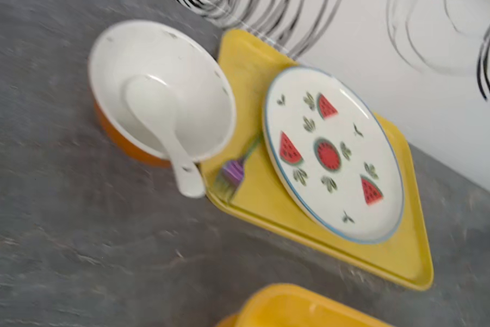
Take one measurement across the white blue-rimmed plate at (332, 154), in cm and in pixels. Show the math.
Physical size ≈ 20.4 cm
Opposite edges: (284, 71), (381, 242)
Apparent size = √((381 − 284)² + (242 − 71)²) = 197 px
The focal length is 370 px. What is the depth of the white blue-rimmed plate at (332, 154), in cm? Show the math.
Depth = focal length × physical size / apparent size = 370 × 20.4 / 197 = 38.3 cm
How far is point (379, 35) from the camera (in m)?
0.457
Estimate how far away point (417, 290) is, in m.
0.413
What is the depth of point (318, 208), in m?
0.369
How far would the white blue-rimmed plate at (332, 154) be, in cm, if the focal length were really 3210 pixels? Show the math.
Depth = focal length × physical size / apparent size = 3210 × 20.4 / 197 = 332.4 cm
